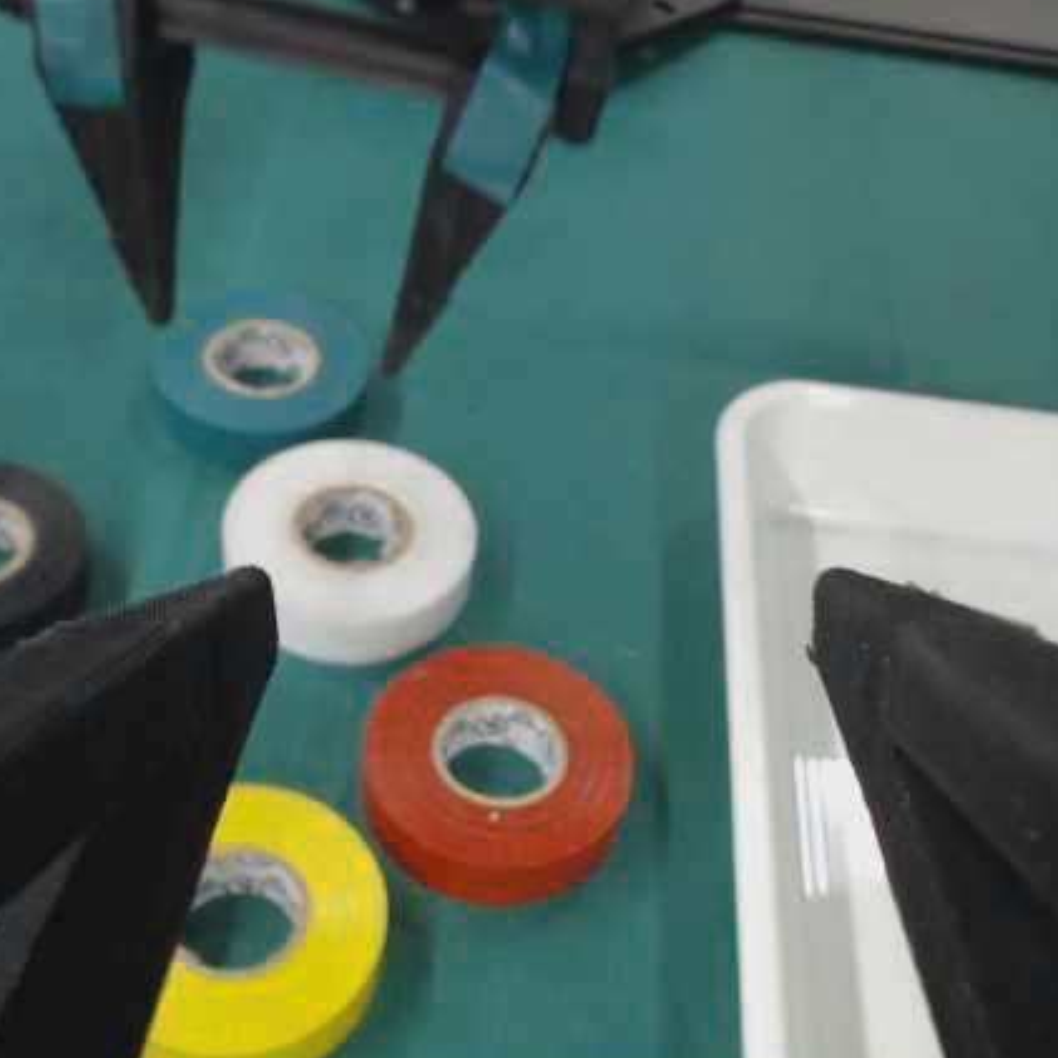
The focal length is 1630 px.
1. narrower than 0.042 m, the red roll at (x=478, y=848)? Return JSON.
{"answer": false}
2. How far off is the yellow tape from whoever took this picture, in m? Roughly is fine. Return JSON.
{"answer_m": 0.37}
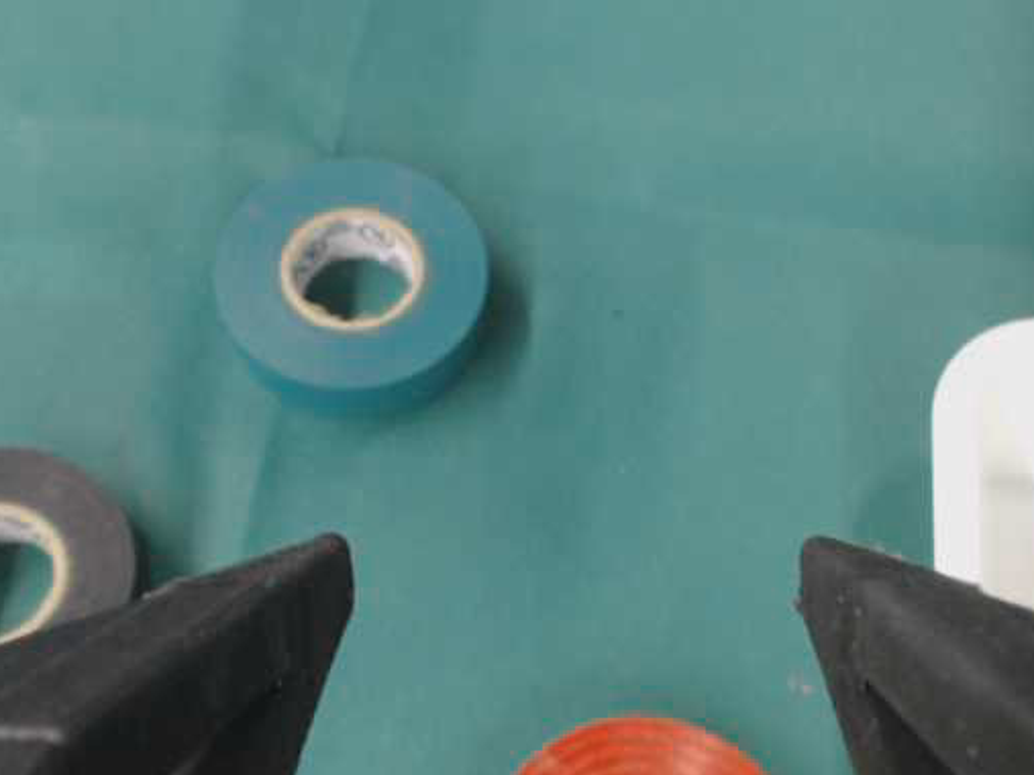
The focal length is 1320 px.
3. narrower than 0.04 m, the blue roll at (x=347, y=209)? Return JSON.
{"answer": false}
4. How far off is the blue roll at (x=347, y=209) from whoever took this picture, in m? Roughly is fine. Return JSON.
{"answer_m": 0.34}
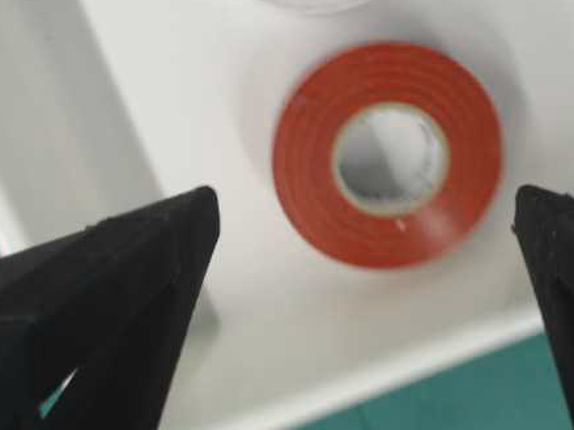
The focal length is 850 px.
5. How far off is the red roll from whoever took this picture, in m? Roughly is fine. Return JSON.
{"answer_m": 0.26}
